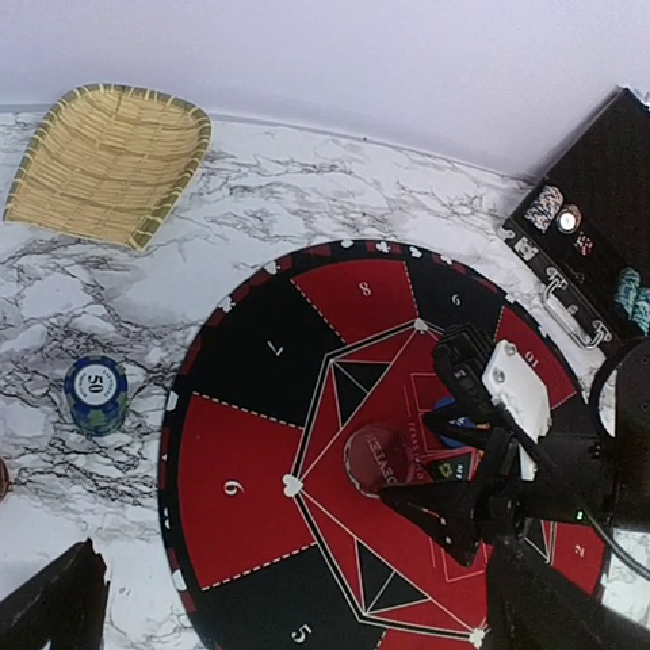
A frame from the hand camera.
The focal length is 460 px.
You point straight at the woven basket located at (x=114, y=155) after moving 17.8 centimetres to the left and 7.9 centimetres up.
The picture puts the woven basket at a depth of 41.0 centimetres.
